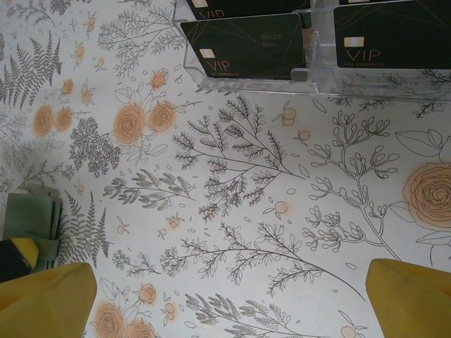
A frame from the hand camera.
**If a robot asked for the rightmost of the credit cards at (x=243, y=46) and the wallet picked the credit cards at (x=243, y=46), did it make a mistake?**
no

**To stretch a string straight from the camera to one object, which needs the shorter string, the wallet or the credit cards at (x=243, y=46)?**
the credit cards

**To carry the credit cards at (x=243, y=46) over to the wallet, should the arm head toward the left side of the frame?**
yes

